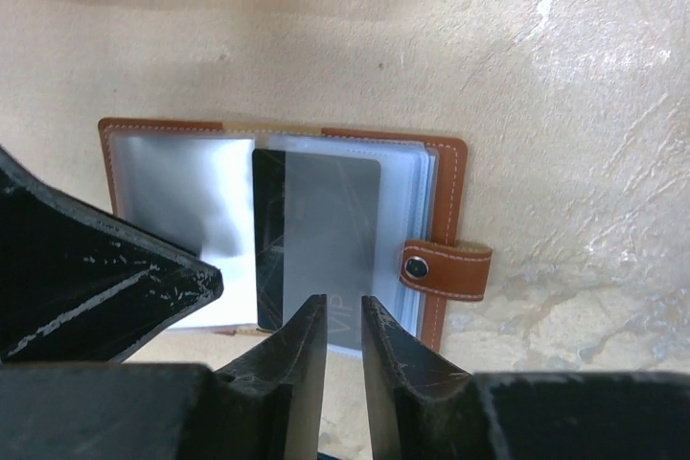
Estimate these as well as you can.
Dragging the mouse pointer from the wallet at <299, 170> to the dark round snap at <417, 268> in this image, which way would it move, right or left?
right

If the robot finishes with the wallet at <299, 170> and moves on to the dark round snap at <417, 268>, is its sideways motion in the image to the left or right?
right

